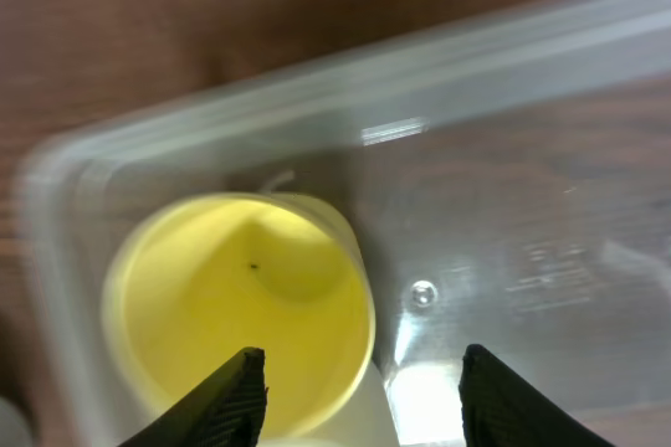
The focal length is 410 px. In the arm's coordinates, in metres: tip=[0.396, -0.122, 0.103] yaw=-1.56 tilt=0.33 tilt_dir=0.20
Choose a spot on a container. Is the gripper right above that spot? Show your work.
Container: at (542, 206)
Going straight down, the gripper lands at: (366, 263)
Gap right in the picture: about 0.083 m
Gap up in the picture: about 0.030 m
Picture right, in the arm's axes = (cos(yaw), sin(yaw)) = (cos(-1.56), sin(-1.56)) = (0.011, -1.000)
Picture up, in the arm's axes = (-sin(yaw), cos(yaw)) = (1.000, 0.011)
Move = gap right * picture right + gap up * picture up = 0.083 * (0.011, -1.000) + 0.030 * (1.000, 0.011) = (0.031, -0.083) m
Goal = tip + move = (0.396, -0.122) + (0.031, -0.083) = (0.427, -0.205) m
Distance to move = sqrt(0.031^2 + (-0.083)^2) = 0.089 m
Lined up (within 0.02 m)? 0.089 >= 0.02, so no
